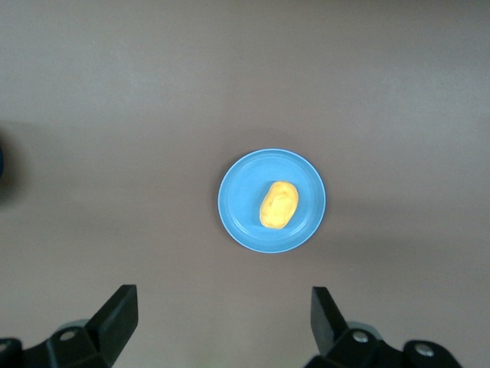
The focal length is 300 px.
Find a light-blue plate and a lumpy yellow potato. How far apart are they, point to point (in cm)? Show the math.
Light-blue plate: at (247, 182), depth ≈ 55.9 cm
Lumpy yellow potato: at (278, 208), depth ≈ 52.0 cm
Offset in the image plane ≈ 7.1 cm
Depth offset = 55.9 - 52.0 = 3.9 cm
Straight-line distance = √(offset in the image plane² + depth offset²) = √(7.1² + 3.9²) = 8.1 cm
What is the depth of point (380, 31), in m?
0.514
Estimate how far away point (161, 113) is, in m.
0.542
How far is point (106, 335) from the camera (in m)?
0.116
